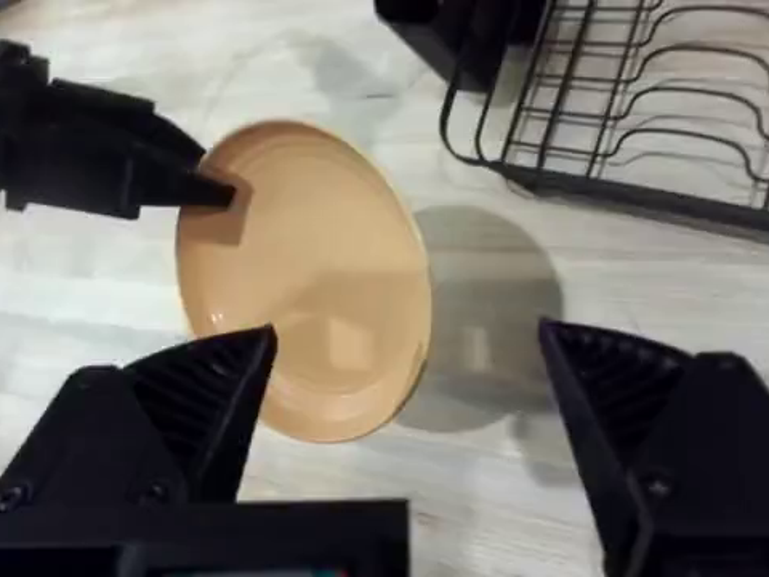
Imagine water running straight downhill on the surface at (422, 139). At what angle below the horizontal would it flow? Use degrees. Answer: 0
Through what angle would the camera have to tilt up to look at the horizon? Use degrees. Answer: 62
